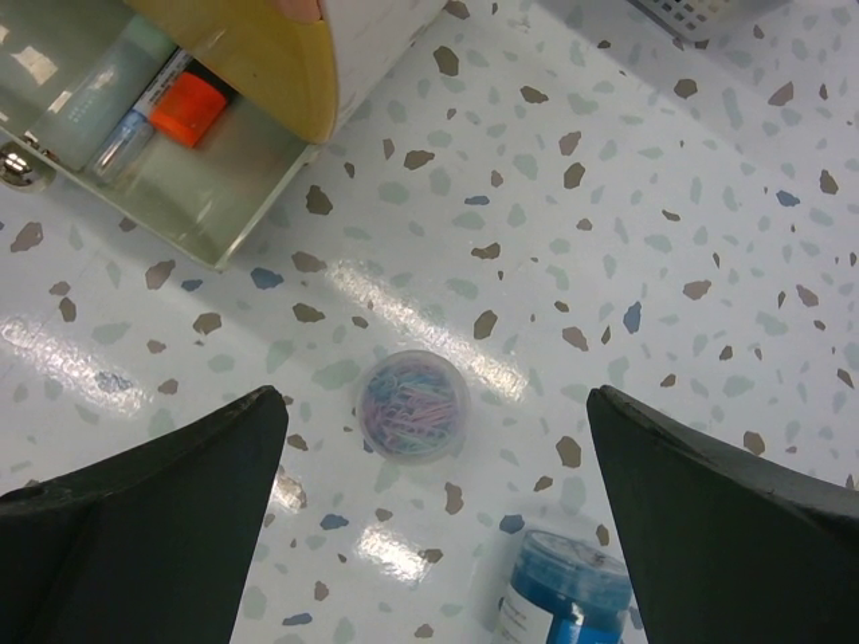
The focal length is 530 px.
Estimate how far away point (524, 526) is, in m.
0.329
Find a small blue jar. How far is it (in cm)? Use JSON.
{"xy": [568, 596], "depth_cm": 26.9}
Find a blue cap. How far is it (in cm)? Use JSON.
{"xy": [568, 566], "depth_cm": 27.4}
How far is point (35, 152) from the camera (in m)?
0.262
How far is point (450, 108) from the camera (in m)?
0.342
